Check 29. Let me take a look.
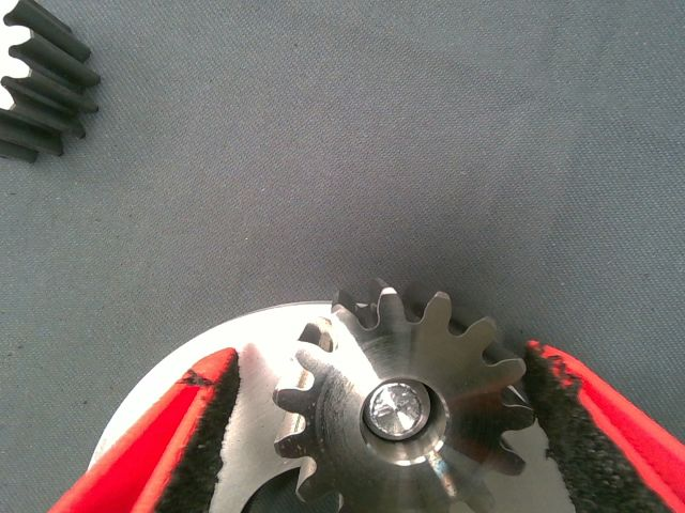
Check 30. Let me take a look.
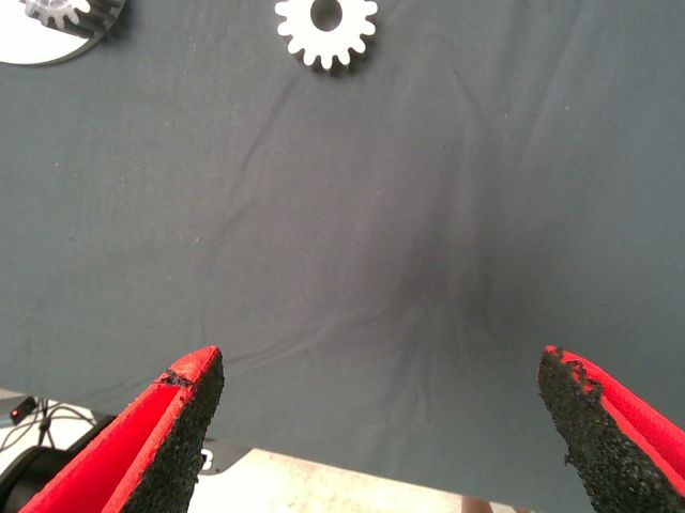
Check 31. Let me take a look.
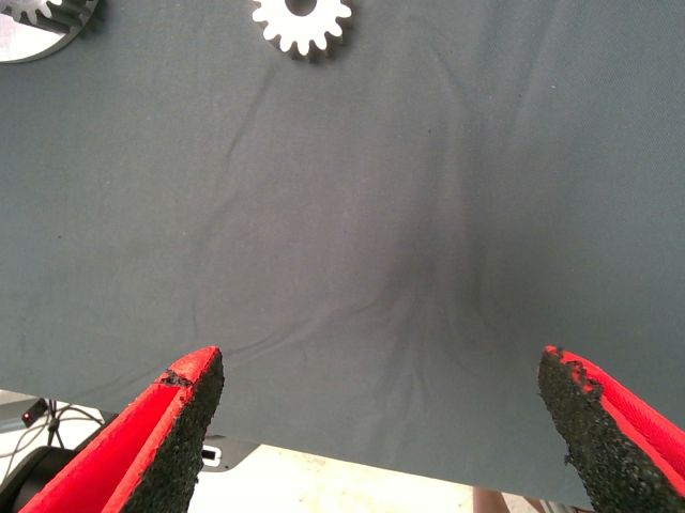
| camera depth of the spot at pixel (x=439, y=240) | 0.264 m |
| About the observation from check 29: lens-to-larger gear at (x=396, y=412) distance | 0.081 m |
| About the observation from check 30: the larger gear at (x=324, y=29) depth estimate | 0.214 m |
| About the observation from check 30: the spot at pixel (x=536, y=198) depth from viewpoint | 0.256 m |
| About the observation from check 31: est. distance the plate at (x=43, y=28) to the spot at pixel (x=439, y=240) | 0.248 m |
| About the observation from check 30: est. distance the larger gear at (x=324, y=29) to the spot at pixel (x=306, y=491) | 1.724 m |
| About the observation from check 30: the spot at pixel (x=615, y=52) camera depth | 0.231 m |
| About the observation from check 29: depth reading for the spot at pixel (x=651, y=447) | 0.060 m |
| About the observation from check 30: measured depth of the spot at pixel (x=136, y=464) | 0.065 m |
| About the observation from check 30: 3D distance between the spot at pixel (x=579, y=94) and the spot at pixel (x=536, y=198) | 0.064 m |
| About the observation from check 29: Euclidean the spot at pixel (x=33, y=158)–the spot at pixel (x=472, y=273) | 0.125 m |
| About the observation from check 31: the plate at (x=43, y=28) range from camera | 0.212 m |
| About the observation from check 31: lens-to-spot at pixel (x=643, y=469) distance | 0.067 m |
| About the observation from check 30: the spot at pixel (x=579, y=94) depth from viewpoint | 0.238 m |
